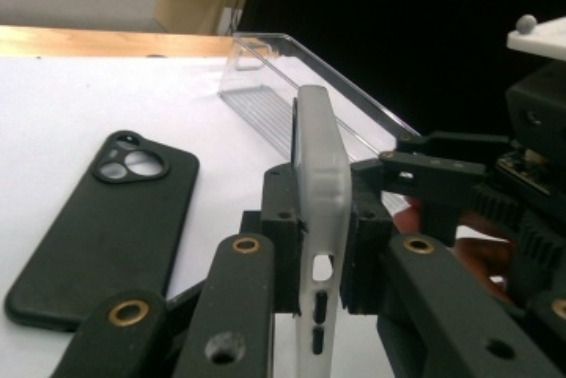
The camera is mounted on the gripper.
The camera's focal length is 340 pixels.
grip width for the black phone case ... 8cm.
